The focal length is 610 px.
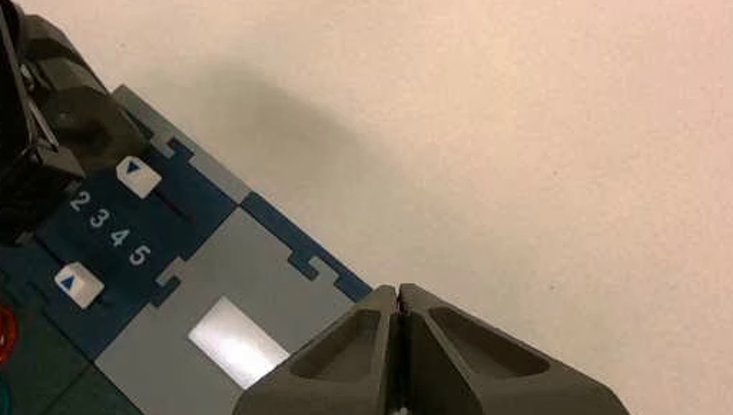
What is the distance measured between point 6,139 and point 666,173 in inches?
14.31

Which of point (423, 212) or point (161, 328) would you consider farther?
point (423, 212)

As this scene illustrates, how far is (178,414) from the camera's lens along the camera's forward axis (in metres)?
0.272

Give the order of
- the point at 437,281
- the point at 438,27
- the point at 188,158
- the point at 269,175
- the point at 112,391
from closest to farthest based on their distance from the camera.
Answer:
the point at 112,391 → the point at 188,158 → the point at 437,281 → the point at 269,175 → the point at 438,27

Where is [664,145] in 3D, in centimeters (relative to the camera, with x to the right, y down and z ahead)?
(19.4, -4.1, 39.4)

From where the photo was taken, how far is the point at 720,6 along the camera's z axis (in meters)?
0.426

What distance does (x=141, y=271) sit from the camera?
292 millimetres

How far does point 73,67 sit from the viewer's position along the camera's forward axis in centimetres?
24.4

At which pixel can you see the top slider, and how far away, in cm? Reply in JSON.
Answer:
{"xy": [141, 176], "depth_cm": 30.7}

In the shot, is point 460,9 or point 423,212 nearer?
point 423,212

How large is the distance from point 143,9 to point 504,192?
29.5 centimetres

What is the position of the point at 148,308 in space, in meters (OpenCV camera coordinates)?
(-0.103, 0.048, 0.287)

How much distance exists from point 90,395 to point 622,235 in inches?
12.09

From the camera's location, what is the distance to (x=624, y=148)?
394 millimetres

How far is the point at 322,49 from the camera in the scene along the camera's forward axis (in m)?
0.430

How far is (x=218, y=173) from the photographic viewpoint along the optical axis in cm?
30.7

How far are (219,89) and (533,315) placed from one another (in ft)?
0.840

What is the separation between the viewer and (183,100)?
1.382 feet
